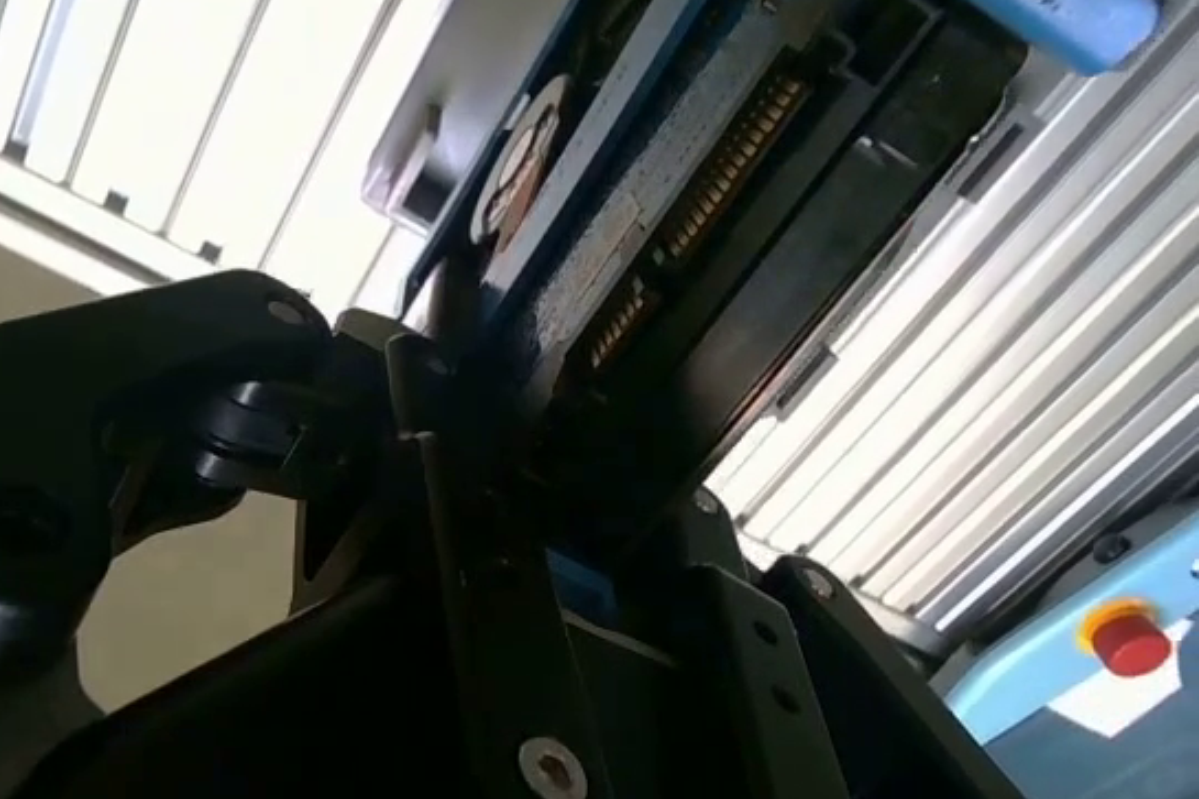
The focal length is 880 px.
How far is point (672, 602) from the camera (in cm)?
10.7
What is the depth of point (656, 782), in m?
0.081
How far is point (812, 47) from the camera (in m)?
0.093
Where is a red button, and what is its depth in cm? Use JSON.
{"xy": [1134, 648], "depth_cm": 39.1}
